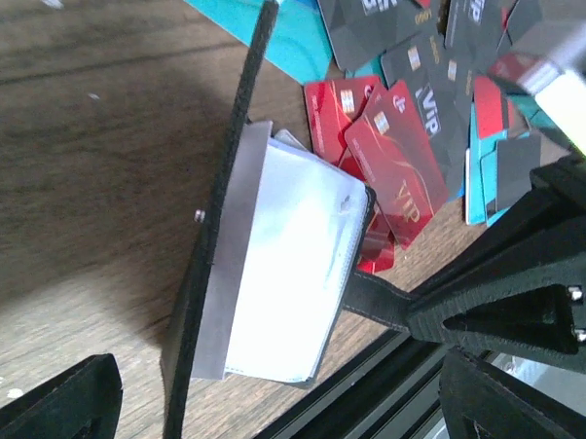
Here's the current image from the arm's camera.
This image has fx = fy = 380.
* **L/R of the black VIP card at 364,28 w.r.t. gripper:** Right
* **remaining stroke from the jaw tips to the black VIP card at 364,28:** 0.151 m
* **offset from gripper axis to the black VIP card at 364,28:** 0.044 m right, 0.087 m up
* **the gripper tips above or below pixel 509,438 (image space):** Above
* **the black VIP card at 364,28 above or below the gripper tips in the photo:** Above
